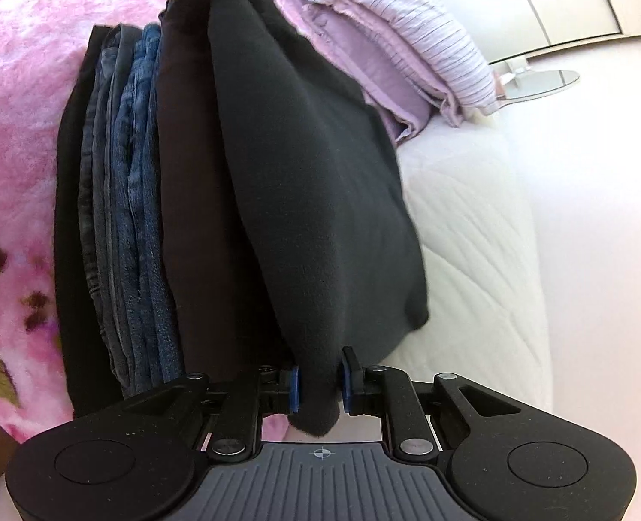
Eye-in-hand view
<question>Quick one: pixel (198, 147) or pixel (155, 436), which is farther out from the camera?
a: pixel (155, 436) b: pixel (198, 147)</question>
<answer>b</answer>
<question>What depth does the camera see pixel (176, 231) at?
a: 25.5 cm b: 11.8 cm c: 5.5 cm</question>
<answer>b</answer>
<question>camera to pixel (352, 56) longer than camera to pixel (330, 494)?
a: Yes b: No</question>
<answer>a</answer>
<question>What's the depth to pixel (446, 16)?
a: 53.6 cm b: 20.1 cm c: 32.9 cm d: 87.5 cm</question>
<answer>a</answer>
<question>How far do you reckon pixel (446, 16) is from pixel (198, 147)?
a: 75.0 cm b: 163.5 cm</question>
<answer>a</answer>
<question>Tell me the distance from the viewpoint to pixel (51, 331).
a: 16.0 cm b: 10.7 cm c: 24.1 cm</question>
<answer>a</answer>
